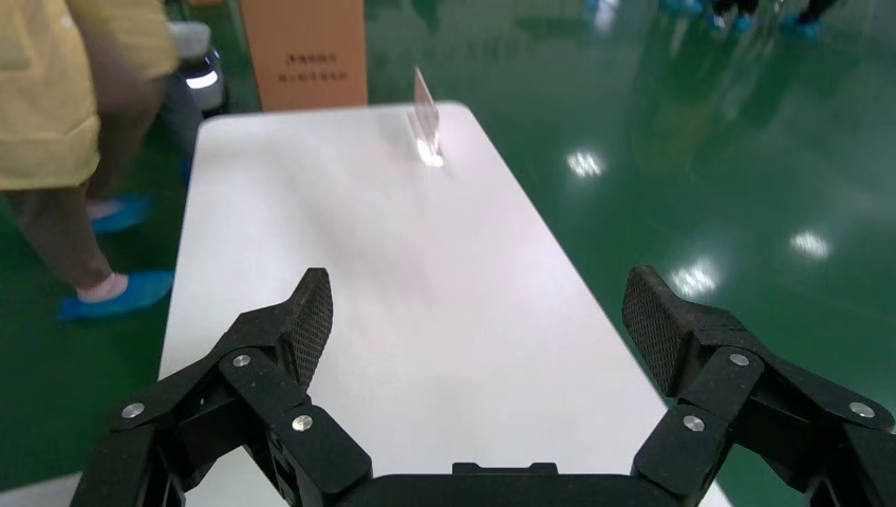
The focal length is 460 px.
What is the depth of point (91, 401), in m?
1.170
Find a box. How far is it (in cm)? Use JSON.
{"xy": [303, 32], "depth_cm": 119.9}
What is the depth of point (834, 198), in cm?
185.9
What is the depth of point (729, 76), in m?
2.621
